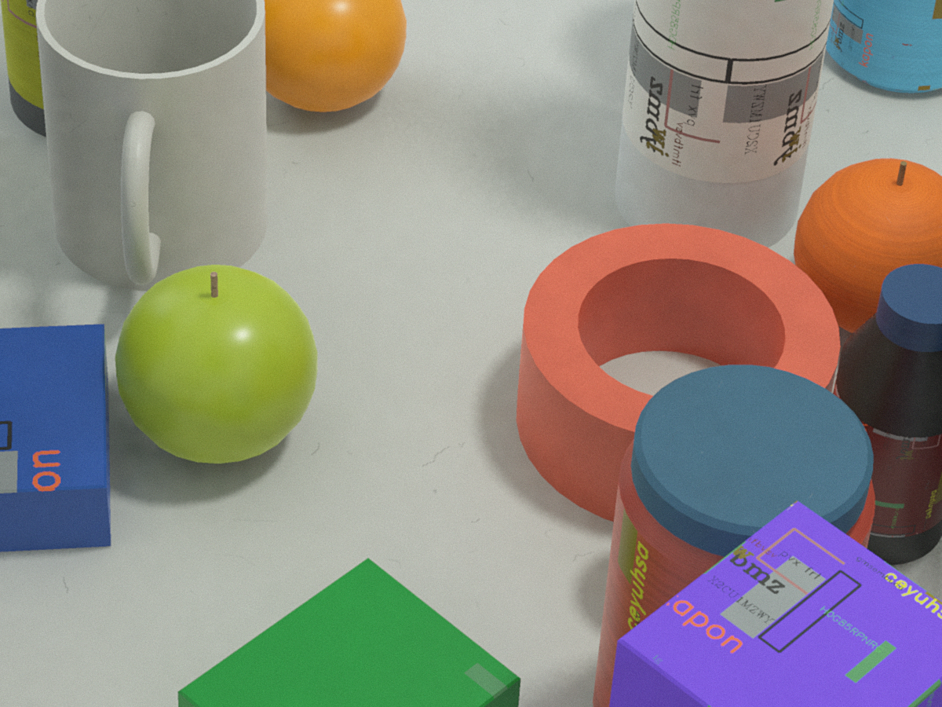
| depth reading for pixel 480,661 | 88 centimetres. |
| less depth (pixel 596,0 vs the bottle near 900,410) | The bottle near 900,410. |
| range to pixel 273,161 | 110 centimetres. |
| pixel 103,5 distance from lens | 104 centimetres. |
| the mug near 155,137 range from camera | 99 centimetres. |
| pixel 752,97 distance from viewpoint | 101 centimetres. |
